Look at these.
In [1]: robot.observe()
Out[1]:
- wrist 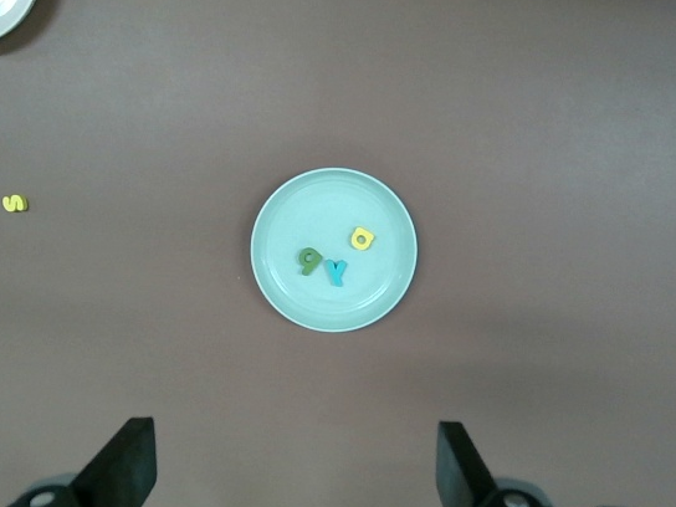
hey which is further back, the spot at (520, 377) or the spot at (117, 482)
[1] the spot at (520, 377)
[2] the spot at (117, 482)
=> 1
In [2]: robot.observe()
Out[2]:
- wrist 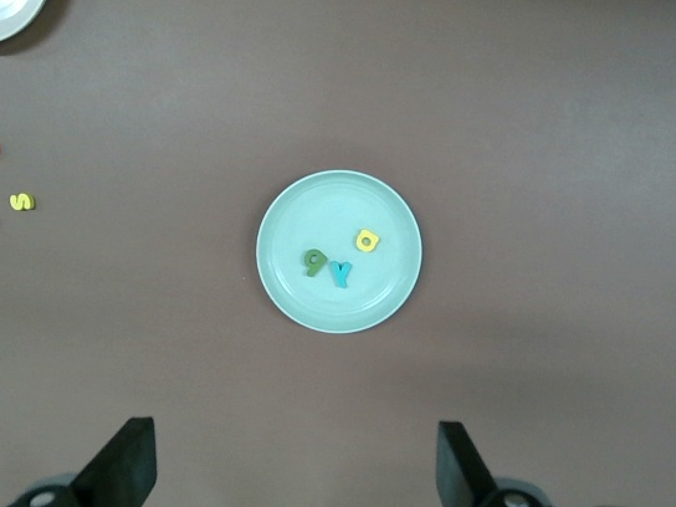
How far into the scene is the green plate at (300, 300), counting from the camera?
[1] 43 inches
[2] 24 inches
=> 2
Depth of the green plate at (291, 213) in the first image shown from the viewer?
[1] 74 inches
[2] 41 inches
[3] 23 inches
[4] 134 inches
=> 3
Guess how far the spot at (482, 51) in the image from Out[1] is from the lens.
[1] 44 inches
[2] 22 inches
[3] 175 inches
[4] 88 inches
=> 2
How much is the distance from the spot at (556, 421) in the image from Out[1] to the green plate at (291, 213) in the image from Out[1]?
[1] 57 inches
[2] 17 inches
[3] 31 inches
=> 2
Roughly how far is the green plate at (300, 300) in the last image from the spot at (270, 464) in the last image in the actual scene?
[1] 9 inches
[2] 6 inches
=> 1
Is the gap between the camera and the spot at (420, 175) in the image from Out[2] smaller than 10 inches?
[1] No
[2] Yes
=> 1
